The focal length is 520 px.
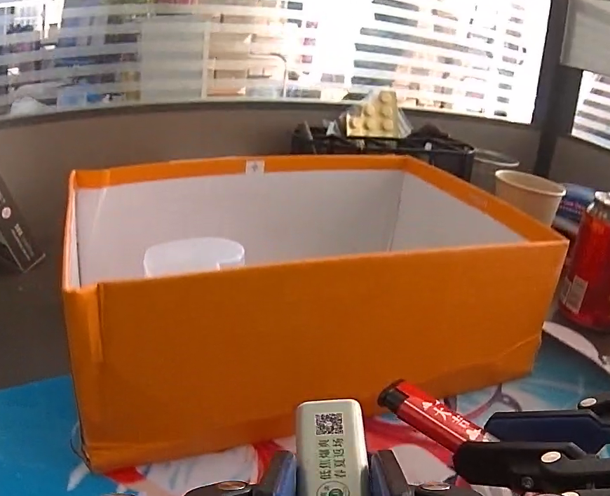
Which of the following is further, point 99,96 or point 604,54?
point 604,54

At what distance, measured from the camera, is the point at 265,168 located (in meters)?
0.414

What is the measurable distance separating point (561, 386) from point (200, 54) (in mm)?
456

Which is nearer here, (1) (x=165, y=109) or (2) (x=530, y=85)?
(1) (x=165, y=109)

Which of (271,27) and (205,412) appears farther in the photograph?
(271,27)

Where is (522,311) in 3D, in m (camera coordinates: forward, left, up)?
(0.300, -0.134, -0.036)

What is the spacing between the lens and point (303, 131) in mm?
520

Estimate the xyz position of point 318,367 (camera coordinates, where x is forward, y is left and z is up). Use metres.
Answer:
(0.252, -0.007, -0.058)

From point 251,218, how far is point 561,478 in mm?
322

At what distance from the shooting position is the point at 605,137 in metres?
0.649

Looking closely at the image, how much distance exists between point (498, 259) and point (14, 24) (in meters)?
0.475

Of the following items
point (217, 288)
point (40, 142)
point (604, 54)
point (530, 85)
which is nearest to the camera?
point (217, 288)

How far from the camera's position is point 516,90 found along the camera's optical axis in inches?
27.36

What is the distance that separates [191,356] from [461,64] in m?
0.572

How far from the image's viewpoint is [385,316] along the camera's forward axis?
0.257 meters

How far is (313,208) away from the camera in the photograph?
0.444 metres

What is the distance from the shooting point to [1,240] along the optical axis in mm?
417

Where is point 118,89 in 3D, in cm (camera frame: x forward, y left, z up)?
(49.3, 18.9, 16.6)

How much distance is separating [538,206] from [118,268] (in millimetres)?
393

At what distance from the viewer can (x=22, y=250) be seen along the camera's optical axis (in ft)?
1.408

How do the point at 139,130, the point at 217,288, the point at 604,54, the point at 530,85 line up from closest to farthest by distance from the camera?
the point at 217,288, the point at 139,130, the point at 604,54, the point at 530,85

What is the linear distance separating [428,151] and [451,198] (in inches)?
4.97

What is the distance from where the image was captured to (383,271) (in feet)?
0.808
